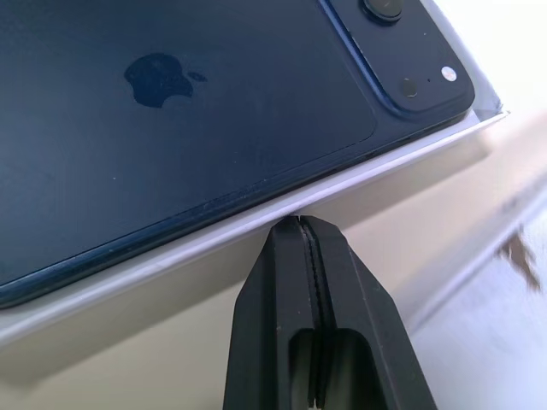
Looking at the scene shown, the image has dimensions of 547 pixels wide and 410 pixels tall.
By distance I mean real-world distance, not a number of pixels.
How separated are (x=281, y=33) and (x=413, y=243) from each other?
85 millimetres

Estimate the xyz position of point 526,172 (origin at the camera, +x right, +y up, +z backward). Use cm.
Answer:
(11.5, 1.5, -15.0)

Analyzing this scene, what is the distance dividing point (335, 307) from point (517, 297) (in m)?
0.10

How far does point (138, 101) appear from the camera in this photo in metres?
0.09

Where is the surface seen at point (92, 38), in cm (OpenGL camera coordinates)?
(-4.6, 4.4, -8.7)

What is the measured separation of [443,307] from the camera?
0.381ft

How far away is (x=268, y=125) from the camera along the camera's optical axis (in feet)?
0.30

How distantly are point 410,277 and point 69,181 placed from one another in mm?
109

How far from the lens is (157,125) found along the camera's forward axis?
0.08 metres

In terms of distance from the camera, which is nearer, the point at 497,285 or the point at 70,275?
the point at 70,275

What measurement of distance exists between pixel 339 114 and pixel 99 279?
0.08 m

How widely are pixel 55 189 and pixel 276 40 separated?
0.07m

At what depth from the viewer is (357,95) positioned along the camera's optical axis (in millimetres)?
103

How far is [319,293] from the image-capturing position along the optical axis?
0.07 m

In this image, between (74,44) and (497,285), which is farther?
(497,285)

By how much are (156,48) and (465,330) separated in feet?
0.43

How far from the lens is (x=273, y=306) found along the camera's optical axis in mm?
62

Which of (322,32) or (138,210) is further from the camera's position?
(322,32)

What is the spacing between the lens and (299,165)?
90 millimetres

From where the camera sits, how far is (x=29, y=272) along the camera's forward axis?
0.223 ft

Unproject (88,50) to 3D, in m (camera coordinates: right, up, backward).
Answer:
(-0.046, 0.040, -0.086)
